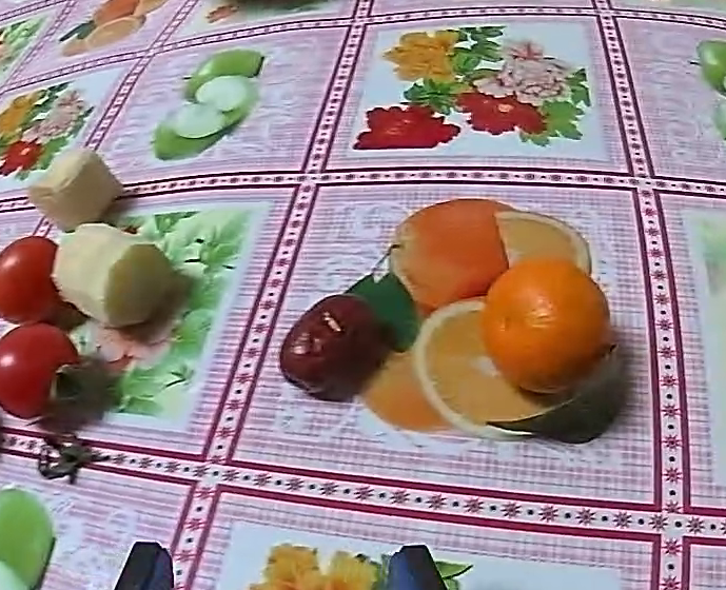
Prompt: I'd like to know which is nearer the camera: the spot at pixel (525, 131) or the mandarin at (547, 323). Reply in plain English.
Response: From the camera's viewpoint, the closer of the spot at pixel (525, 131) and the mandarin at (547, 323) is the mandarin at (547, 323).

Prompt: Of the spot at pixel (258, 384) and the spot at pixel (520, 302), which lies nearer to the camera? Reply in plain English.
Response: Between the spot at pixel (258, 384) and the spot at pixel (520, 302), the lens is nearest to the spot at pixel (520, 302).

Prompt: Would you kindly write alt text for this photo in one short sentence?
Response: An orange, a dark red fruit, two red tomatoes and two pale chunks rest on a patterned tablecloth.

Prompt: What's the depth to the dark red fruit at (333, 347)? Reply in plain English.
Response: The distance from the camera to the dark red fruit at (333, 347) is 17.7 centimeters.

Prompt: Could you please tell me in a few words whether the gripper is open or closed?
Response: It is open

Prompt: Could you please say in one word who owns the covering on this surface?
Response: Unknown

